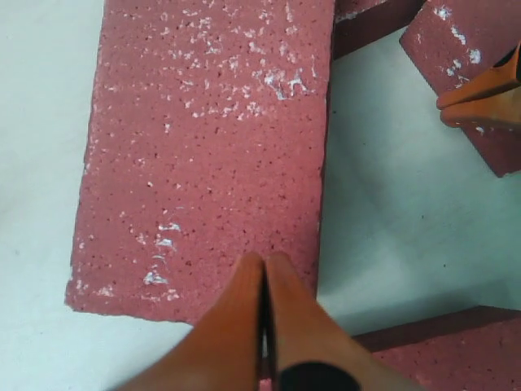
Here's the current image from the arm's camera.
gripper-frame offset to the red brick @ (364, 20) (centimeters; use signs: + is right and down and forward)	(6.3, -7.5, 16.7)
